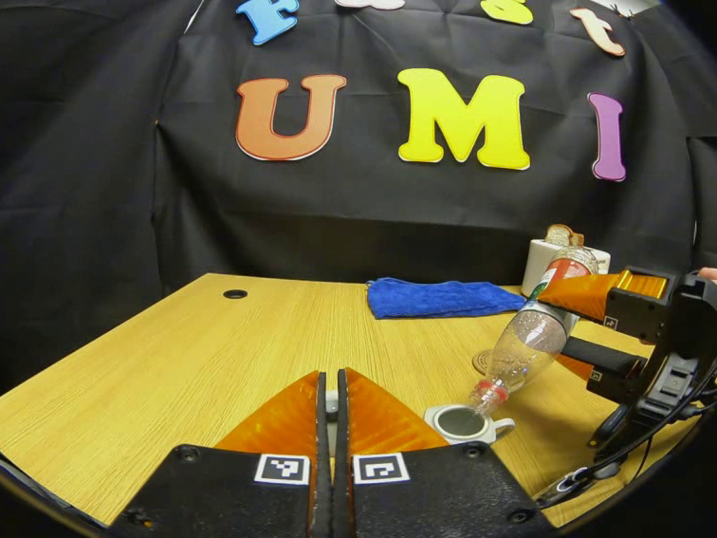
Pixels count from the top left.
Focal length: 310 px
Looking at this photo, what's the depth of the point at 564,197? 649 millimetres, roughly.
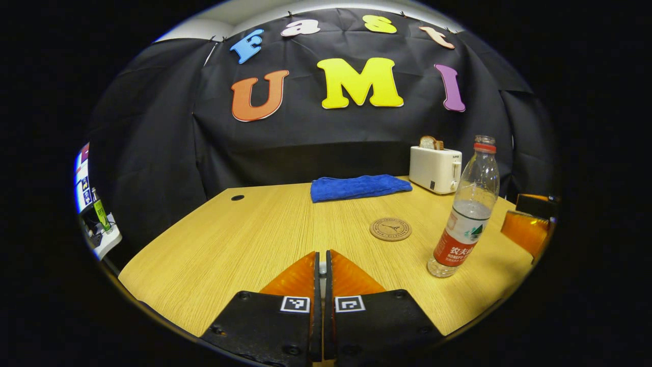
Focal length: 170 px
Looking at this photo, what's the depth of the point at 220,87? 561 millimetres, roughly.
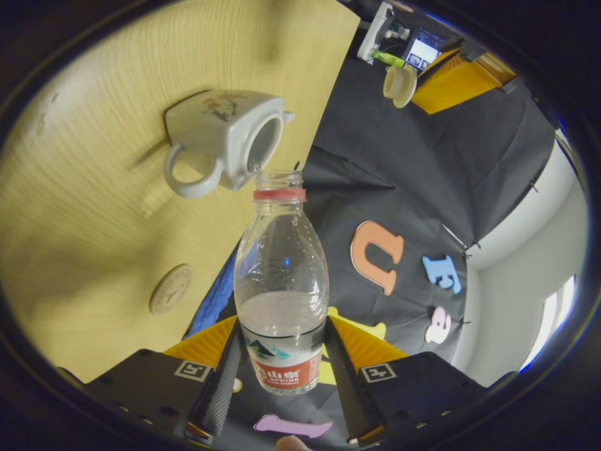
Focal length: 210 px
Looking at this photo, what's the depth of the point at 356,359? 76 millimetres, roughly.
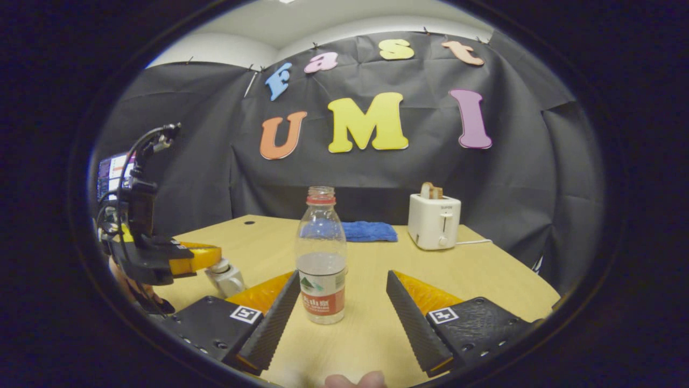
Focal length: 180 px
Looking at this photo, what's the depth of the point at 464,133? 528 millimetres, roughly.
